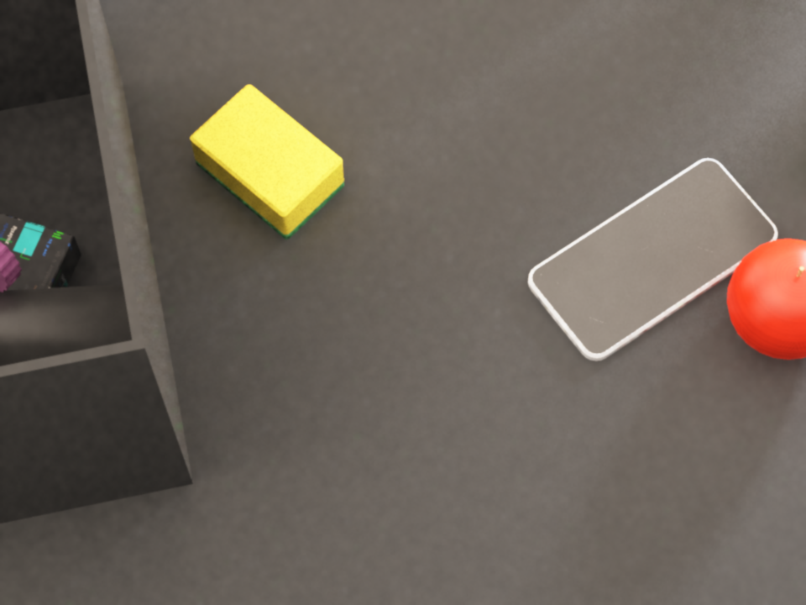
Along the camera's viewing axis, the phone @ x=651, y=259 is 1.21 m out.
From the phone @ x=651, y=259 to the sponge @ x=268, y=161 it is 0.26 m.
The distance between the camera and the surface at x=781, y=107 comes out to 1.26 m.
In this image, the depth of the sponge @ x=268, y=161 is roughly 1.21 m.
